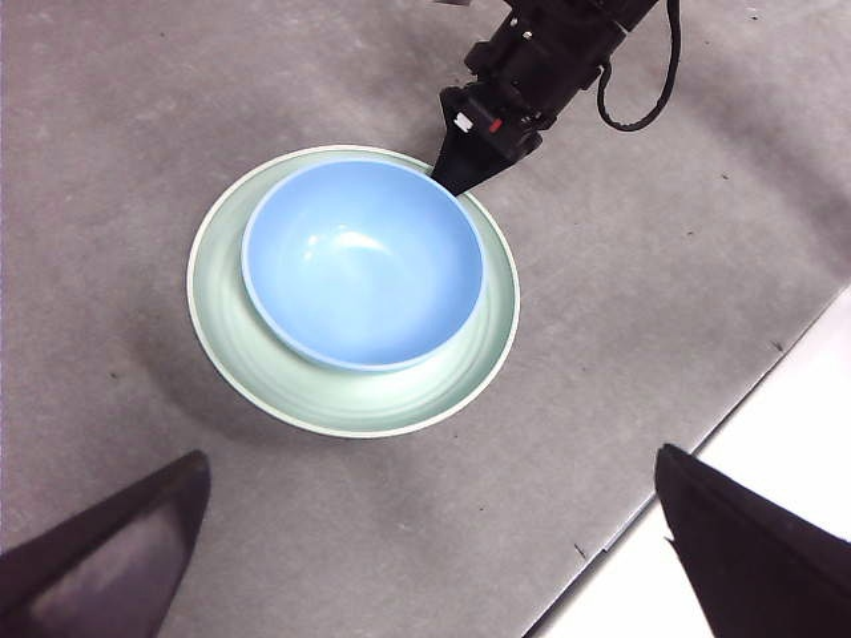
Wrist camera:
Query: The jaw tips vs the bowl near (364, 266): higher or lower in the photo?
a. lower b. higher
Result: a
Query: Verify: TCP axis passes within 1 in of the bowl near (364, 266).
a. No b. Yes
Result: a
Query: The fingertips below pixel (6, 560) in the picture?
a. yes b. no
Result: b
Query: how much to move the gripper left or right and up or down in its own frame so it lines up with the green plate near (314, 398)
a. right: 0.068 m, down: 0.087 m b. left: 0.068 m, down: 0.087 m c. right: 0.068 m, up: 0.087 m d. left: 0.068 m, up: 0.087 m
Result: b
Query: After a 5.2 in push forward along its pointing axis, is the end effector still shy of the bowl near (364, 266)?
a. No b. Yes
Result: b
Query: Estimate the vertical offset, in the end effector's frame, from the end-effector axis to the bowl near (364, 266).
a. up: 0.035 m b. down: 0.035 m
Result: b
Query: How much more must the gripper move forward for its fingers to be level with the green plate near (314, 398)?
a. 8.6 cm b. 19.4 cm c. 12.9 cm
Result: b
